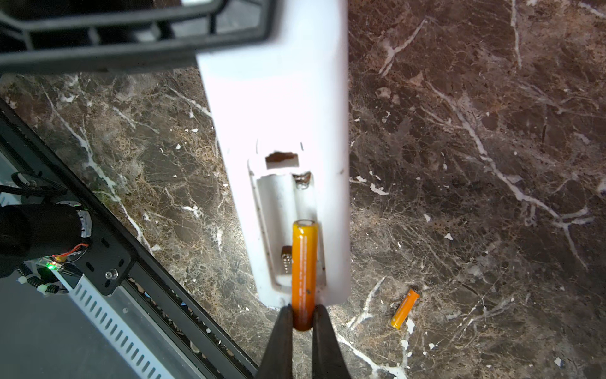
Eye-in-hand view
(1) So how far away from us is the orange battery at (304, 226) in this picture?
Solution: 8.2 centimetres
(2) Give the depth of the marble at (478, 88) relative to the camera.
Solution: 22.2 centimetres
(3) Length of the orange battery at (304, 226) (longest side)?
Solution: 4.3 centimetres
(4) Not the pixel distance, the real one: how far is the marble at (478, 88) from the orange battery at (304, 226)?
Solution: 26.0 centimetres
